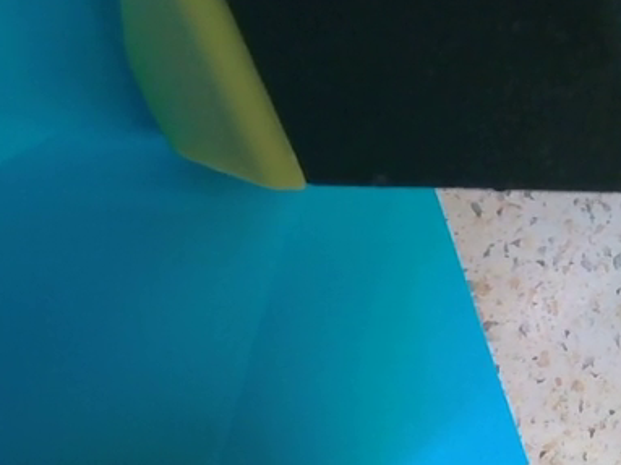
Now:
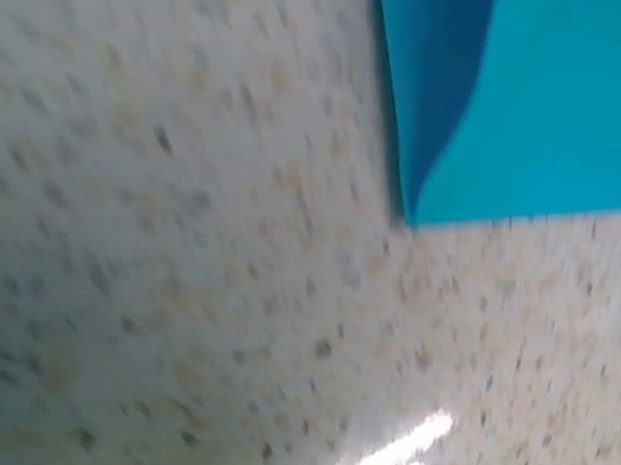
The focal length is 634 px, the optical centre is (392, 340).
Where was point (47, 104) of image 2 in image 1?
out of view
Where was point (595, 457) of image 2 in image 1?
out of view
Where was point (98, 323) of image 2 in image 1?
out of view
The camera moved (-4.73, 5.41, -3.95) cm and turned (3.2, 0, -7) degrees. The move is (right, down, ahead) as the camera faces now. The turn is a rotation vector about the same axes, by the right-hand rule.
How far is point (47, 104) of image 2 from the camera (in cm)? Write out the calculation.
Same point in image 1: out of view, so can't triangulate
Depth by eye ≈ 10.0 cm
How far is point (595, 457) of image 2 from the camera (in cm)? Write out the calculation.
Same point in image 1: out of view, so can't triangulate
Depth by eye ≈ 17.1 cm
